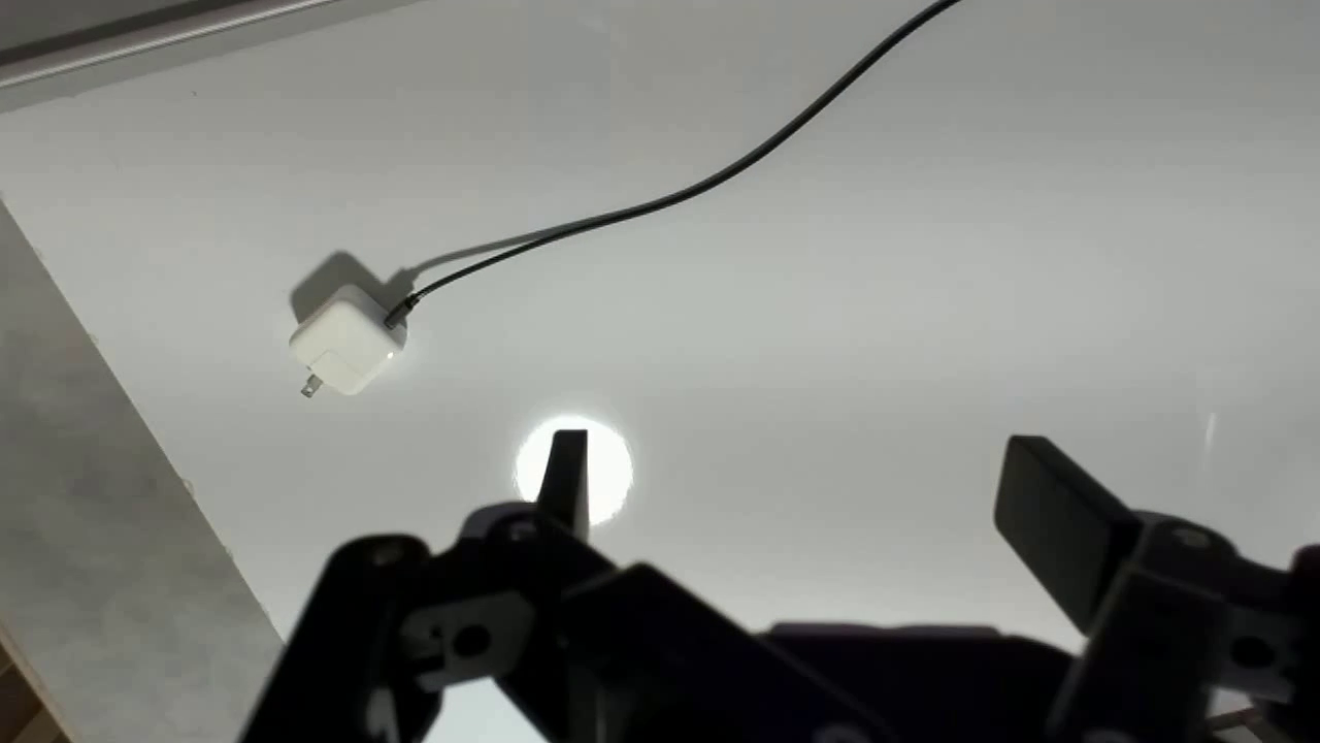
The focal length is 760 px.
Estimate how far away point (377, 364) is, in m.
0.407
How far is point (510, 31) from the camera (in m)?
0.378
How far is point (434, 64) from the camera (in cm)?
37.9
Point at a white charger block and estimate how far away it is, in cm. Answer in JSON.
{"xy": [345, 344], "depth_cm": 39.8}
